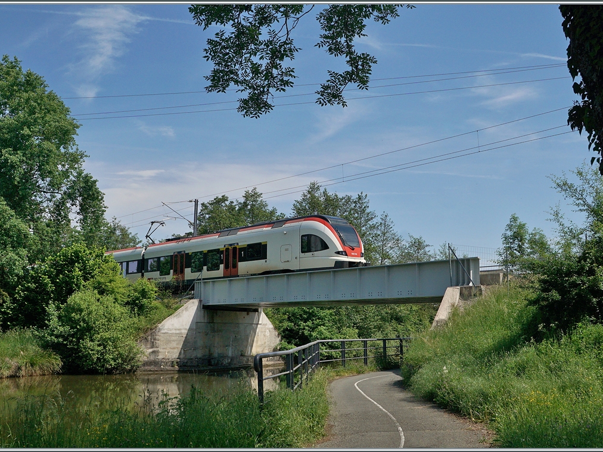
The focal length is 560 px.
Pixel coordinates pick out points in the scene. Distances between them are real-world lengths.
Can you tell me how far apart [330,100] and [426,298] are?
17972 millimetres

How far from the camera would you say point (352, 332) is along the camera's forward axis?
142ft

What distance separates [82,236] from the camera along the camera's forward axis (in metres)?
36.8

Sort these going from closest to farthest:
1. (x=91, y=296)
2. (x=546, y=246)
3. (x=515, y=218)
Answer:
(x=546, y=246), (x=91, y=296), (x=515, y=218)

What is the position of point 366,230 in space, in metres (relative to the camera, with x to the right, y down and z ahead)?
(7.02, 0.52, 60.39)

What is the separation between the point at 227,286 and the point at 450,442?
27.3 metres

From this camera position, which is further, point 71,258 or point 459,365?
point 71,258

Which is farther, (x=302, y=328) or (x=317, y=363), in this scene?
(x=302, y=328)

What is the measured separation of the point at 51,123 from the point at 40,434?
99.2 feet

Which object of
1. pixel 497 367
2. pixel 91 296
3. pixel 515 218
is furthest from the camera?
pixel 515 218

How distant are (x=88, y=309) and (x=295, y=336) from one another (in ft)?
58.6

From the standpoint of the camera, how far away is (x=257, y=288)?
104 ft

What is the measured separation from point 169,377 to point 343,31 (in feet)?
84.2

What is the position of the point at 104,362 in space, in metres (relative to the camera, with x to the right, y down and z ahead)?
(-10.45, 7.28, 29.87)

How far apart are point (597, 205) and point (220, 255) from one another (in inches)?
938

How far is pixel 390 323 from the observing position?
49209mm

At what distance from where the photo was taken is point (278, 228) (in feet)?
101

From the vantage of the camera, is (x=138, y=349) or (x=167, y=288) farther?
(x=167, y=288)

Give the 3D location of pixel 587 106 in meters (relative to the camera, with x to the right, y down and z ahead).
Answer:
(3.01, -1.26, 5.80)

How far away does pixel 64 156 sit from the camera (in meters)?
36.4

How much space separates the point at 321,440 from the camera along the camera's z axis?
8.46 meters

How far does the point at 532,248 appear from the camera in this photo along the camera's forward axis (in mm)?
32823

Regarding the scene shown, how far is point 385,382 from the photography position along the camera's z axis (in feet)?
59.8
